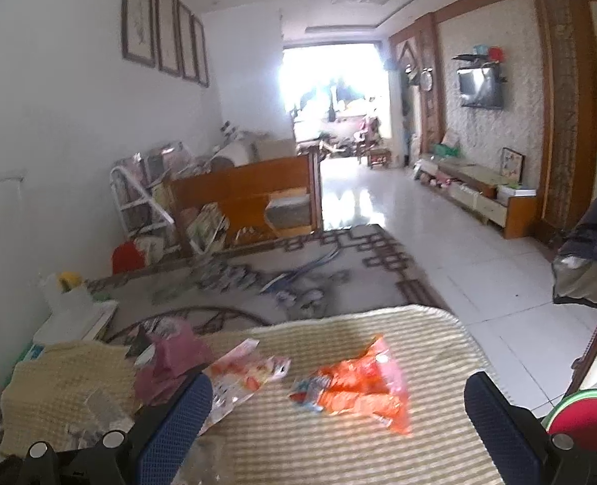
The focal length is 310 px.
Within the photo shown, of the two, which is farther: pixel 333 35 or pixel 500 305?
pixel 333 35

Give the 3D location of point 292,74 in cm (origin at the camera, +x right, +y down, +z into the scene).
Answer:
(-17.6, -289.2, 478.8)

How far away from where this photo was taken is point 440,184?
3255 millimetres

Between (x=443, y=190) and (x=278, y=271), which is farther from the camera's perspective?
(x=443, y=190)

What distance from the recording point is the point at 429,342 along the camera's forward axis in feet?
1.218

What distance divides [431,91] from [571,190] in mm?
2547

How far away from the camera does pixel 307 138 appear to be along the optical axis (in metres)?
5.337

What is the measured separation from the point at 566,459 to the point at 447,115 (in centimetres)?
418.1

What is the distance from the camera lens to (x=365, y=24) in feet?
12.699

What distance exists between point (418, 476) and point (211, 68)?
3.750 meters

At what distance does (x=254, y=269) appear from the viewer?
2.159 feet

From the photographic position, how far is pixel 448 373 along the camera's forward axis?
1.041 feet

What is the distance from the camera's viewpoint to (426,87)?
3.633 m

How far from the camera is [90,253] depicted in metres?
0.888

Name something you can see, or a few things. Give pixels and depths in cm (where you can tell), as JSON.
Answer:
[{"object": "clear wrapper", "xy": [201, 474]}, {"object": "pink bag", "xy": [171, 360], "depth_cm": 34.4}, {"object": "white wall", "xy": [34, 150]}, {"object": "beige striped mat", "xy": [363, 479], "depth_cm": 22.2}, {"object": "patterned rug", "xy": [287, 272], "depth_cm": 61.9}, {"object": "orange wrapper", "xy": [363, 391], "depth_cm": 27.9}]

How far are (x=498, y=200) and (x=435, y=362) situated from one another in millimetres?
2520

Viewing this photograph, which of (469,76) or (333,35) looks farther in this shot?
(333,35)

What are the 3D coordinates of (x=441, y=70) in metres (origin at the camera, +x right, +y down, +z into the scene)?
(1.714, -2.305, 3.271)
